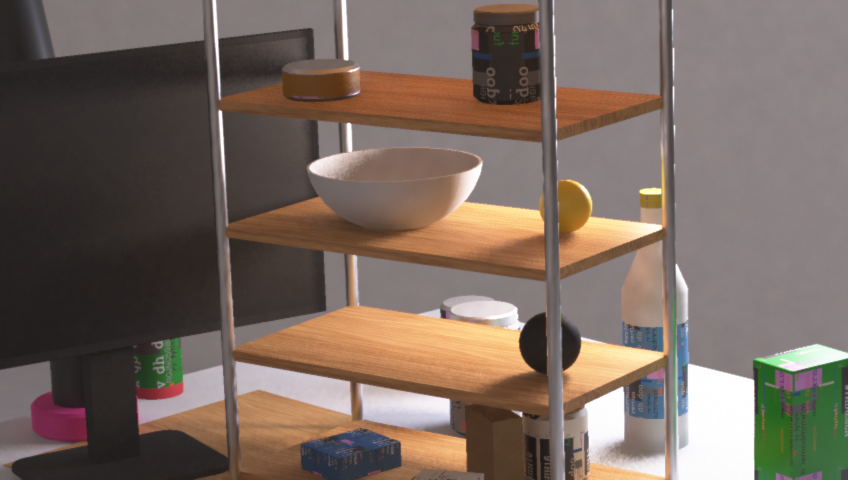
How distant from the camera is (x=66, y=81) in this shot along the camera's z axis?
8.830ft

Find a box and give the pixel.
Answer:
(351, 455)

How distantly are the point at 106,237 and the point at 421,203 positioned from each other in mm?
390

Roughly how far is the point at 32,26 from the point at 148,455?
0.525 metres

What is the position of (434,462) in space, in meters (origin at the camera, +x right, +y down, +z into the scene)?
(0.012, 0.253, 2.762)

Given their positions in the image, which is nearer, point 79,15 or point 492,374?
point 492,374

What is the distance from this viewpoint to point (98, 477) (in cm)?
276.0

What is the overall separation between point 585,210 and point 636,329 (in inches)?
10.23

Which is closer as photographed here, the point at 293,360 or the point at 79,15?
the point at 293,360

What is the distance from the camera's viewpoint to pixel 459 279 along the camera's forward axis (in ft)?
20.587

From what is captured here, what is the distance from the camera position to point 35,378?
6.543m

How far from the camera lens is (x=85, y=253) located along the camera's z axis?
274.0 centimetres

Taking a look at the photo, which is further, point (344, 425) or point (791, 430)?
point (344, 425)

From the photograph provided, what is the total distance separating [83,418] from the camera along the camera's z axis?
291.7 cm

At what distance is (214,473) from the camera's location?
278.3 cm

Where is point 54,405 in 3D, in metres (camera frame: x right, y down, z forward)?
(-0.450, 0.202, 2.958)

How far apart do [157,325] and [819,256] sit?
340.1 cm

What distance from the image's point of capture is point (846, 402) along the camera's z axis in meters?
2.598
